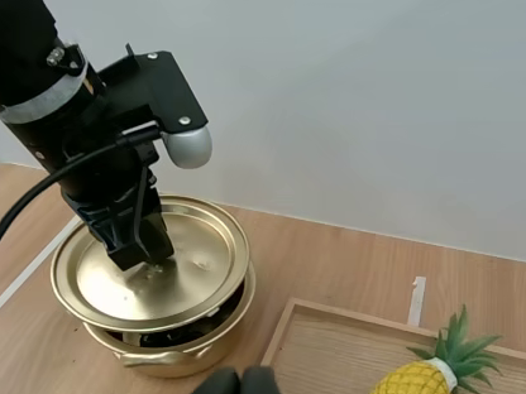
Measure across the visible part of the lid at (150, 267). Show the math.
True span ≈ 16.8 cm
Edges: (59, 300), (244, 234)
Apparent span = √((244 − 59)² + (300 − 234)²) = 196 px
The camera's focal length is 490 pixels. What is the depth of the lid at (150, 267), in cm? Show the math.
Depth = focal length × true span ÷ apparent span = 490 × 16.8 ÷ 196 = 42.0 cm
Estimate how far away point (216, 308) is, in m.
0.415
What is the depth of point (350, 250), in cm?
59.9
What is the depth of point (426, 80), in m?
0.463
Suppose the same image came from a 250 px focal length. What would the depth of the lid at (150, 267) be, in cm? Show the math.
Depth = focal length × true span ÷ apparent span = 250 × 16.8 ÷ 196 = 21.4 cm
